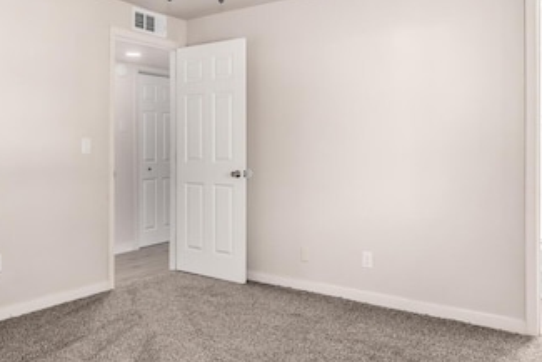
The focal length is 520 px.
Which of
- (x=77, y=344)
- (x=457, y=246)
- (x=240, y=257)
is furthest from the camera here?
(x=240, y=257)

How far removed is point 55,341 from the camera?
301cm

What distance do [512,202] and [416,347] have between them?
3.66 ft

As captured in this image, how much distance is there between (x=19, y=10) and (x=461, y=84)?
9.99 ft

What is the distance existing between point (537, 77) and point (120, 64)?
13.9ft

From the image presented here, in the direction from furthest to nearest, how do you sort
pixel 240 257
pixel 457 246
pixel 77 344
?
1. pixel 240 257
2. pixel 457 246
3. pixel 77 344

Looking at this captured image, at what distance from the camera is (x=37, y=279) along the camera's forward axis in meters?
3.59

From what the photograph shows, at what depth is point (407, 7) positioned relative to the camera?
368 centimetres

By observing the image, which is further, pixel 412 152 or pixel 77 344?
pixel 412 152

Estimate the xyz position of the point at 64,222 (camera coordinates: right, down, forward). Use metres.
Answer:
(-1.55, 0.31, 3.76)

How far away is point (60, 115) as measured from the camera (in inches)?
145

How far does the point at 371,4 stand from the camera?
382 cm

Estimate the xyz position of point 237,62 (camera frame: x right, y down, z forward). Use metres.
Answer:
(-0.29, -1.01, 4.30)

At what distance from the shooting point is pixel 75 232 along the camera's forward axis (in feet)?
12.6

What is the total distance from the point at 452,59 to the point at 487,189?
0.89 metres

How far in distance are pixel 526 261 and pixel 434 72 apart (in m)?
1.34

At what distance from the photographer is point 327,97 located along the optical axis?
4069 mm

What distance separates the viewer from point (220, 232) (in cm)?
449

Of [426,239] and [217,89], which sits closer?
[426,239]

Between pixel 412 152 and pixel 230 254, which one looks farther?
pixel 230 254

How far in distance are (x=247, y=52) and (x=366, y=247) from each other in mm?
1919

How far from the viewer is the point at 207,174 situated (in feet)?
14.9

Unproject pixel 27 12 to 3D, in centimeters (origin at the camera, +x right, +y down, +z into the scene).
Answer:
(-171, -118, 341)
